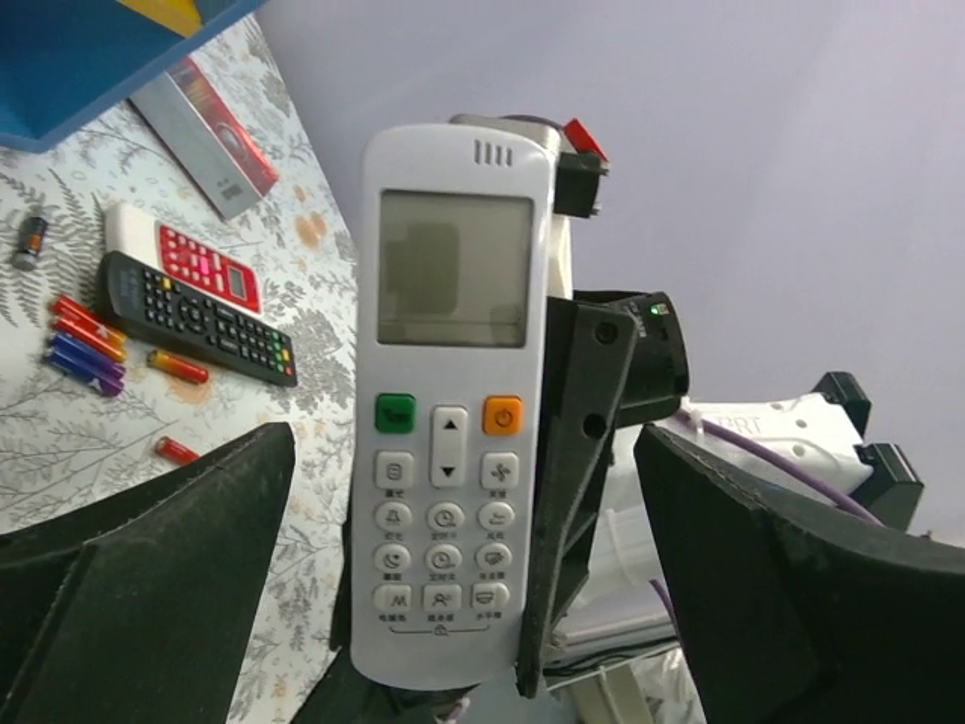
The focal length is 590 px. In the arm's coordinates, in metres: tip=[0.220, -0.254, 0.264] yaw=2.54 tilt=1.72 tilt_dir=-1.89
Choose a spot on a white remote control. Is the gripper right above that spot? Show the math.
White remote control: at (457, 196)
Spot straight below the gripper: (438, 449)
Offset right in the picture ≈ -0.047 m, ignoring height (the point only appears right of the landing spot because of the viewpoint)
Offset up in the picture ≈ 0.033 m
Picture right, in the arm's axes = (cos(yaw), sin(yaw)) = (cos(2.54), sin(2.54)) = (-0.824, 0.566)
Picture up, in the arm's axes = (-sin(yaw), cos(yaw)) = (-0.566, -0.824)
Move = offset right × picture right + offset up × picture up = -0.047 × (-0.824, 0.566) + 0.033 × (-0.566, -0.824) = (0.020, -0.054) m
New position = tip + move = (0.220, -0.254) + (0.020, -0.054) = (0.240, -0.308) m
Length of the move = √(0.020² + (-0.054)²) = 0.058 m
Lined up (within 0.02 m)? 0.058 ≥ 0.02, so no
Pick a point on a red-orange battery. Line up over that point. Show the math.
Red-orange battery: at (162, 361)
Spot straight below the gripper: (438, 449)
Offset right in the picture ≈ -0.001 m
Offset up in the picture ≈ 0.206 m
Picture right, in the arm's axes = (cos(yaw), sin(yaw)) = (cos(2.54), sin(2.54)) = (-0.824, 0.566)
Picture up, in the arm's axes = (-sin(yaw), cos(yaw)) = (-0.566, -0.824)
Move = offset right × picture right + offset up × picture up = -0.001 × (-0.824, 0.566) + 0.206 × (-0.566, -0.824) = (-0.116, -0.170) m
New position = tip + move = (0.220, -0.254) + (-0.116, -0.170) = (0.104, -0.424) m
Length of the move = √((-0.116)² + (-0.170)²) = 0.206 m
Lined up to begin with (within 0.02 m)? 0.206 ≥ 0.02, so no
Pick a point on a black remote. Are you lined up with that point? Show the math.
Black remote: at (159, 309)
Spot straight below the gripper: (438, 449)
Offset right in the picture ≈ -0.028 m
Offset up in the picture ≈ 0.214 m
Picture right, in the arm's axes = (cos(yaw), sin(yaw)) = (cos(2.54), sin(2.54)) = (-0.824, 0.566)
Picture up, in the arm's axes = (-sin(yaw), cos(yaw)) = (-0.566, -0.824)
Move = offset right × picture right + offset up × picture up = -0.028 × (-0.824, 0.566) + 0.214 × (-0.566, -0.824) = (-0.098, -0.192) m
New position = tip + move = (0.220, -0.254) + (-0.098, -0.192) = (0.122, -0.446) m
Length of the move = √((-0.098)² + (-0.192)²) = 0.216 m
Lined up (within 0.02 m)? 0.216 ≥ 0.02, so no
